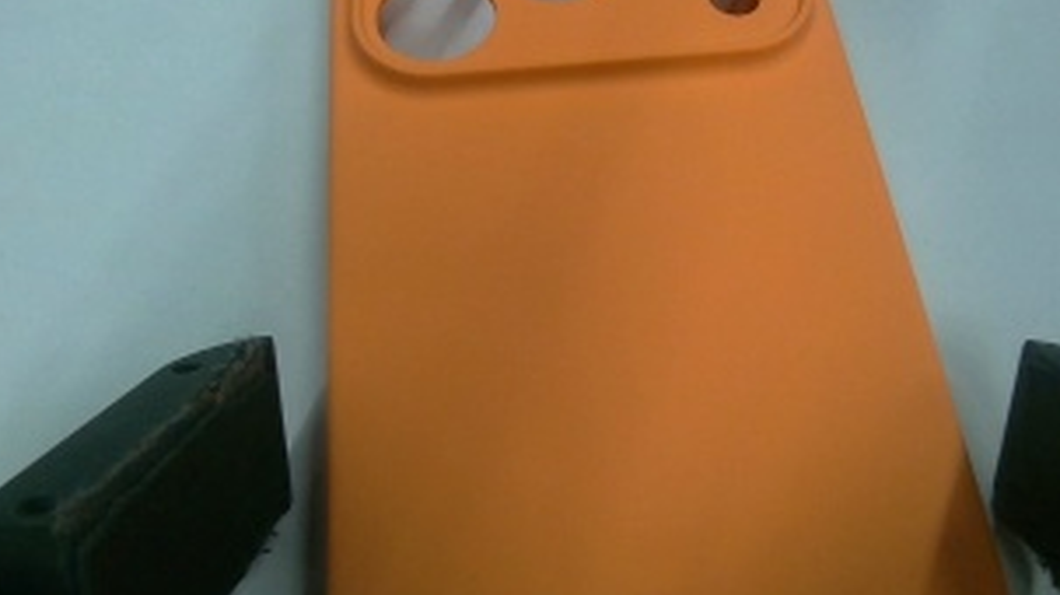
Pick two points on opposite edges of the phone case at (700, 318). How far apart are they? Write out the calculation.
Actual size ≈ 7.3 cm
Endpoints: (330, 318), (925, 318)
Size in the image = 925 − 330 = 595 px
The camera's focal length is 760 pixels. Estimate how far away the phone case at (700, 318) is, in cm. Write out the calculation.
Distance from the camera = focal length × actual size / size in the image = 760 × 7.3 / 595 = 9.3 cm
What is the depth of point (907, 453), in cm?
8.8
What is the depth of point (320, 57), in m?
0.123
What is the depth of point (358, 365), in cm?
9.1
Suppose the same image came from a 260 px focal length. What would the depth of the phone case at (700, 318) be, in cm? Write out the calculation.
Distance from the camera = focal length × actual size / size in the image = 260 × 7.3 / 595 = 3.2 cm
